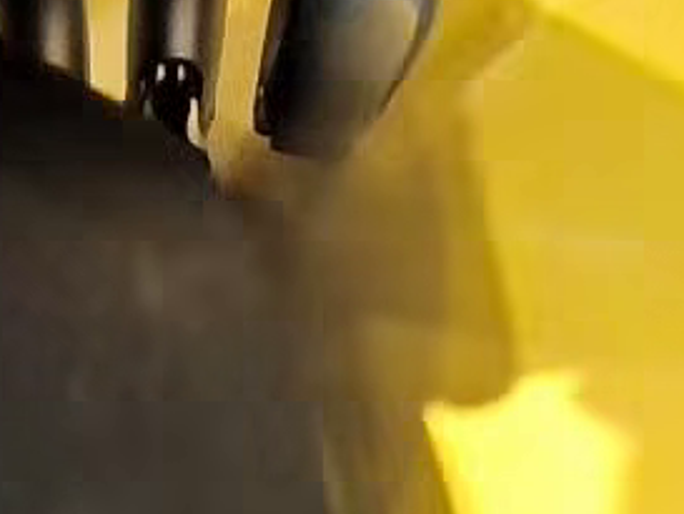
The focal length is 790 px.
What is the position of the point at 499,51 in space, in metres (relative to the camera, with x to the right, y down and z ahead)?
(0.031, -0.042, 0.175)

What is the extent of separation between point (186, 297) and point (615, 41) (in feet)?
0.371

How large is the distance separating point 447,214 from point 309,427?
0.293 feet

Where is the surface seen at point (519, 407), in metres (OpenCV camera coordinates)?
(0.031, 0.027, 0.159)

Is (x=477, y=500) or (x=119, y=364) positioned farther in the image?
(x=477, y=500)

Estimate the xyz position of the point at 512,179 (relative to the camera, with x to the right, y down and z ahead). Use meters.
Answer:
(0.032, -0.015, 0.171)

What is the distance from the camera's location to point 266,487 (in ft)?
0.286

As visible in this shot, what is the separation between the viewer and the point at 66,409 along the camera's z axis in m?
0.073

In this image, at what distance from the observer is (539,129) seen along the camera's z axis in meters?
0.169

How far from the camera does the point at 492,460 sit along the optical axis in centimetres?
15.9

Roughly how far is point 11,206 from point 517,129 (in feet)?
0.386

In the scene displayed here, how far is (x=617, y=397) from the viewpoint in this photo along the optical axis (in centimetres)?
15.6

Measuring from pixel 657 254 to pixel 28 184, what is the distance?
118 millimetres

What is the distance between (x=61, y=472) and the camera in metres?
0.070

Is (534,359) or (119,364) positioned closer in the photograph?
(119,364)

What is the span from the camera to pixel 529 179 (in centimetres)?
16.9

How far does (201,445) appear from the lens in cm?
8.3

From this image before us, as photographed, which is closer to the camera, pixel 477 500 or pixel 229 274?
pixel 229 274

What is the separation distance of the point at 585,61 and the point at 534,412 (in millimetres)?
67

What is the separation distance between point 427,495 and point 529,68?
8.5 centimetres

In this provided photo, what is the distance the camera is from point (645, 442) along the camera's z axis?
154mm
